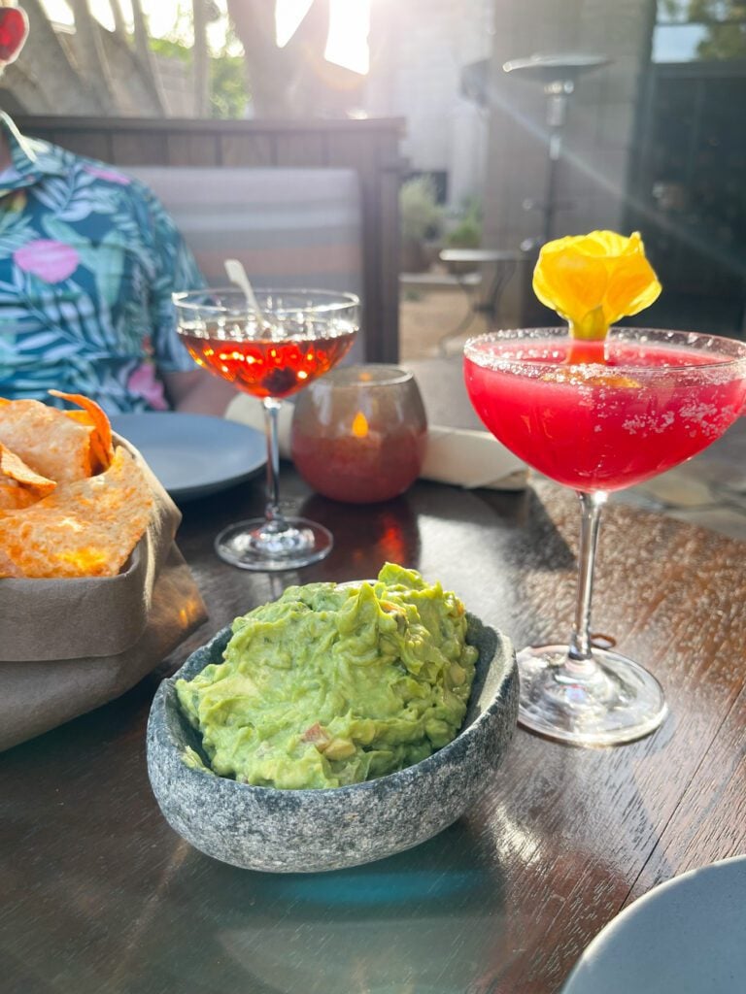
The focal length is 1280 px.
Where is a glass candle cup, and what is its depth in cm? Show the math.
Location: (360, 433)
Edge pixels: (322, 493), (400, 369)
Span in the image = √((400 − 322)² + (493 − 369)²) = 146 px
Real span ≈ 9.4 cm
Distance = focal length × real span ÷ span in the image = 1280 × 9.4 ÷ 146 = 82.4 cm
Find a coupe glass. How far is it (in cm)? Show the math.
Location: (268, 378)
Edge pixels: (264, 290), (275, 569)
Span in the image = √((275 − 264)² + (569 − 290)²) = 279 px
Real span ≈ 17.7 cm
Distance = focal length × real span ÷ span in the image = 1280 × 17.7 ÷ 279 = 81.2 cm
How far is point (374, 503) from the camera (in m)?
0.846
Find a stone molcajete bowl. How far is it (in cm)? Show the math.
Location: (332, 810)
Edge pixels: (162, 810), (505, 749)
Span in the image = √((505 − 162)² + (810 − 749)²) = 348 px
Real span ≈ 13.9 cm
Distance = focal length × real span ÷ span in the image = 1280 × 13.9 ÷ 348 = 51.1 cm
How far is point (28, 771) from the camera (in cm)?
58.7
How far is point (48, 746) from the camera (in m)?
0.601
